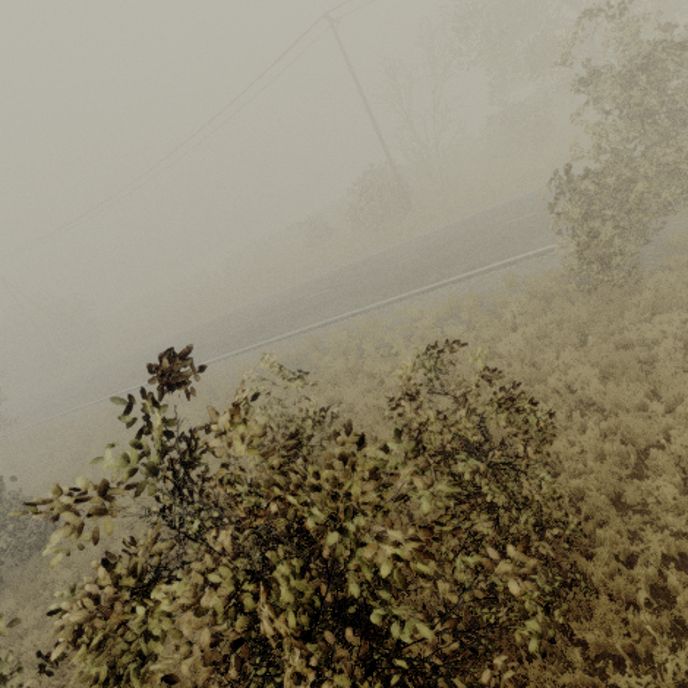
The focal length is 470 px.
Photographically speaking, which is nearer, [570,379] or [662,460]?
[662,460]

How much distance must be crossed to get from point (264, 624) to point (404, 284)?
17377 mm

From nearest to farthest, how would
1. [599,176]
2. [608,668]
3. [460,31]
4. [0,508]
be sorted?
[608,668] → [599,176] → [0,508] → [460,31]

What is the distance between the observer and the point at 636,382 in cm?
911

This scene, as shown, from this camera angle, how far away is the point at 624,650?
6002 mm

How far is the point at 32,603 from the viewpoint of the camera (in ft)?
42.3

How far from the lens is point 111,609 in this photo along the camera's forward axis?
3.65m

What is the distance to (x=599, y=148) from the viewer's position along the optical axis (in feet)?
33.3

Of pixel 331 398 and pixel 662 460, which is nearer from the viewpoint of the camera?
pixel 662 460

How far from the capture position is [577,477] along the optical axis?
800 cm

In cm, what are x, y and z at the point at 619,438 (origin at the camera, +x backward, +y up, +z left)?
(-836, -162, -475)

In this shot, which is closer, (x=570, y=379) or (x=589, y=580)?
(x=589, y=580)

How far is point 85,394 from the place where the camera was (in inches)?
1196

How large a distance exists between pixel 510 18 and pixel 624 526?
22772mm

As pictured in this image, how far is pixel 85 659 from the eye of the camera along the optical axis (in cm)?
330

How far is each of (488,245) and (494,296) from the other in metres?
5.31

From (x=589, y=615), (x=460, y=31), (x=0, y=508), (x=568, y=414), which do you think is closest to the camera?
(x=589, y=615)

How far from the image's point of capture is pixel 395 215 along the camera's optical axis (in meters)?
29.4

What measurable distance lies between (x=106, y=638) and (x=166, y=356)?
220 cm

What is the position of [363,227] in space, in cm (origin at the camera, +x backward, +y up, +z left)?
(-3137, 785, -127)

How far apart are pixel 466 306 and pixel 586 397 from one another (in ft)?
19.7
